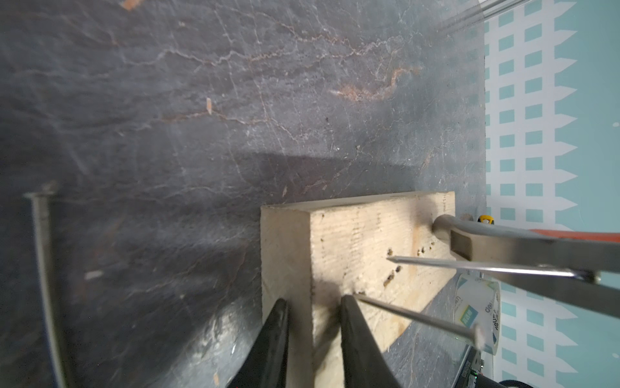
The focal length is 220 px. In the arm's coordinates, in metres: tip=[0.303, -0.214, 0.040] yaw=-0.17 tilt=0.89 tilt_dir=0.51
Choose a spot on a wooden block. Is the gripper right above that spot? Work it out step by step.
Wooden block: at (328, 241)
Where the gripper would land: (312, 310)
Offset right in the picture ≈ 0.000 m
Offset up in the picture ≈ 0.030 m
Picture right, in the arm's axes = (cos(yaw), sin(yaw)) = (cos(-0.17), sin(-0.17)) = (0.986, -0.169)
Picture up, in the arm's axes = (-sin(yaw), cos(yaw)) = (0.169, 0.986)
Move = offset right × picture right + offset up × picture up = 0.000 × (0.986, -0.169) + 0.030 × (0.169, 0.986) = (0.005, 0.030) m
New position = tip + move = (0.303, -0.214) + (0.005, 0.030) = (0.308, -0.184) m
Distance to move = √(0.005² + 0.030²) = 0.030 m
Lined up (within 0.02 m)? 0.030 ≥ 0.02, so no
